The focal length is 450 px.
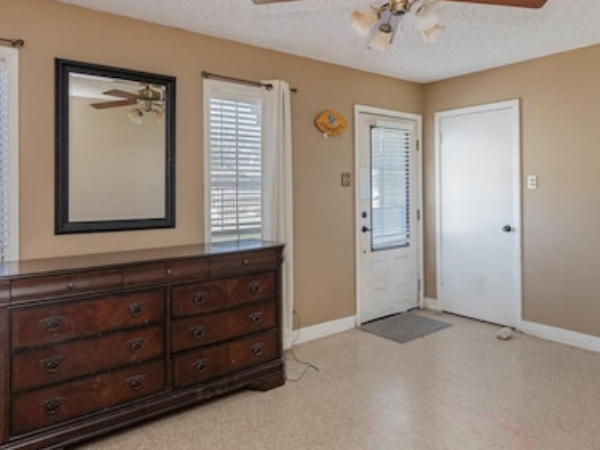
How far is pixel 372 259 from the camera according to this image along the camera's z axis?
4615 mm

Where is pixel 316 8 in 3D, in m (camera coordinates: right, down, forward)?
(0.11, -1.43, 2.81)

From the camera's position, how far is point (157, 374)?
2.72m

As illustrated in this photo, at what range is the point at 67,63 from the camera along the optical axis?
108 inches

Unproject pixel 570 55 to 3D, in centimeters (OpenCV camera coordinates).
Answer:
(236, -149, 375)

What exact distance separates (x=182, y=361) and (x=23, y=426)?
829mm

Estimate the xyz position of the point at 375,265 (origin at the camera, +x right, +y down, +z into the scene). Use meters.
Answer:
(0.78, 0.39, 4.65)

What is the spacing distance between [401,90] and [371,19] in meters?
3.02

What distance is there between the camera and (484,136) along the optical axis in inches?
175

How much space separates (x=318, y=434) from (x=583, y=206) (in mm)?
2910

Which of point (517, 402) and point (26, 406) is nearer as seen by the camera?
point (26, 406)

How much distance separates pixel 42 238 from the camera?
9.07ft

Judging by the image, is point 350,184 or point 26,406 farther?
point 350,184

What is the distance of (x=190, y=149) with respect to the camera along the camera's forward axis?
332cm

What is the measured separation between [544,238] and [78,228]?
3823 mm

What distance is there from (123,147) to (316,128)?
175cm

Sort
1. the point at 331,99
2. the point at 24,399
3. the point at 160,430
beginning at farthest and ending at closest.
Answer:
the point at 331,99, the point at 160,430, the point at 24,399

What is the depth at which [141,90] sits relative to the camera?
3.05 meters

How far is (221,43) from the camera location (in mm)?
3407

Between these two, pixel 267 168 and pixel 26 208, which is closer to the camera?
pixel 26 208

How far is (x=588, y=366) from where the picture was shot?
3.51 meters

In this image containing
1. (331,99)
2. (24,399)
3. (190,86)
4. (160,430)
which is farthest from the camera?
(331,99)

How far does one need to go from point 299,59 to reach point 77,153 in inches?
79.9
